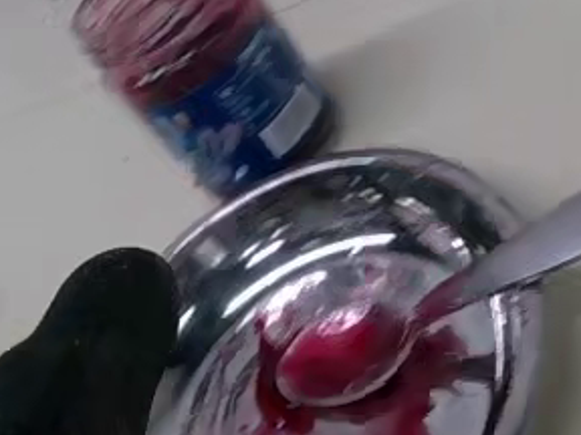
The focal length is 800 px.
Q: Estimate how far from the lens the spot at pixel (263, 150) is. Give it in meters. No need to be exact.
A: About 0.27 metres.
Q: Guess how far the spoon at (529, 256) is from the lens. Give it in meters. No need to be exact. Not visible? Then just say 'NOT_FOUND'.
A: About 0.18 metres.
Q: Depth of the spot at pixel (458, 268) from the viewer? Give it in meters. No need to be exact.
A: About 0.20 metres.
